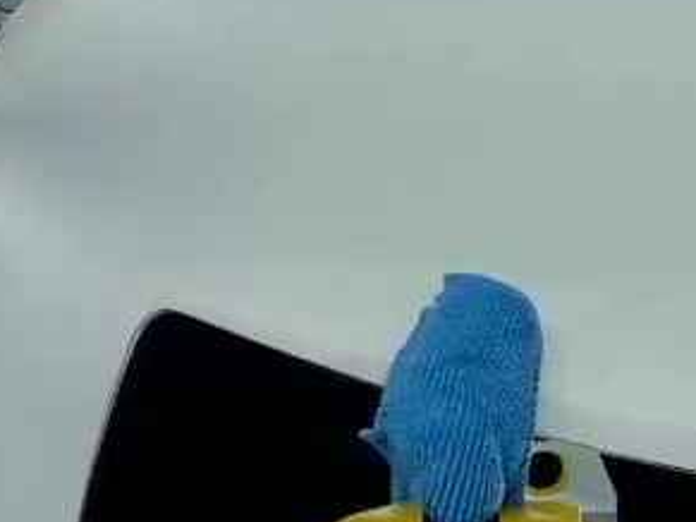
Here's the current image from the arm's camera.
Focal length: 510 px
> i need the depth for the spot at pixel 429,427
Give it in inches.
3.9in.
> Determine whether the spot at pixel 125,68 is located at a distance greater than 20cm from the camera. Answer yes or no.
yes
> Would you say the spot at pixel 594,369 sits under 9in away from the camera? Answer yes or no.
yes
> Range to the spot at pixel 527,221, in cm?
Maybe 16.9cm.
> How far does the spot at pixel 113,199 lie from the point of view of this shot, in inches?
Its depth is about 10.0in.
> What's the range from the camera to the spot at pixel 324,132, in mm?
About 218mm.
